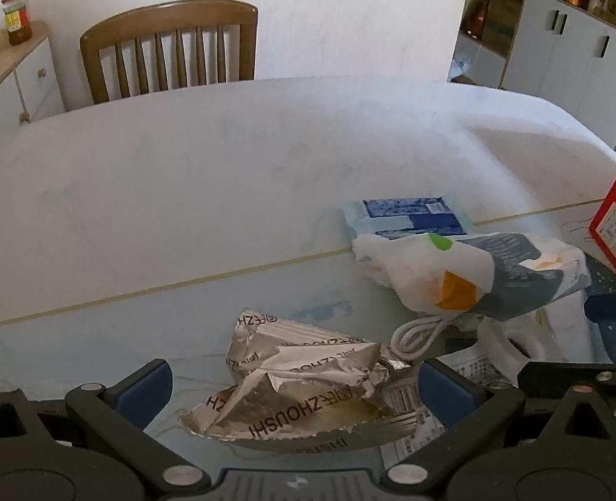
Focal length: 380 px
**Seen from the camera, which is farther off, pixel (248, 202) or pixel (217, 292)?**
pixel (248, 202)

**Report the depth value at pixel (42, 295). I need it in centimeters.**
20.4

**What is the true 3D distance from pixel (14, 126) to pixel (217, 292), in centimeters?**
63.3

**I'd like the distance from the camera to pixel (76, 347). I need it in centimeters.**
18.3

